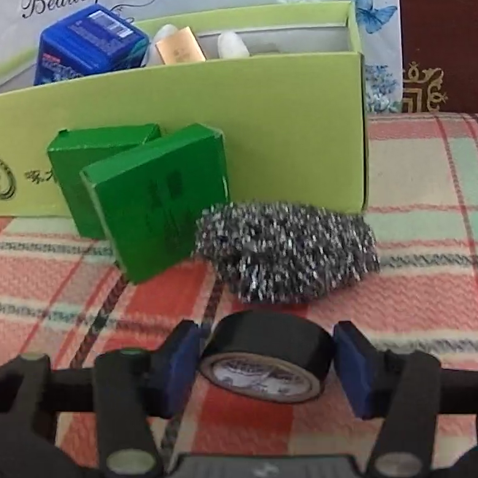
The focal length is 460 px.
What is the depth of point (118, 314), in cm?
20.1
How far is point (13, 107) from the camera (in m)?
0.23
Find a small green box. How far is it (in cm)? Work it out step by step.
Location: (151, 192)
Endpoints: (104, 228), (226, 175)
Span in the image = √((226 - 104)² + (228 - 175)²) = 133 px
True span ≈ 6.3 cm
Distance from the camera = focal length × true span / span in the image = 460 × 6.3 / 133 = 21.8 cm
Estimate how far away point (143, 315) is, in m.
0.20
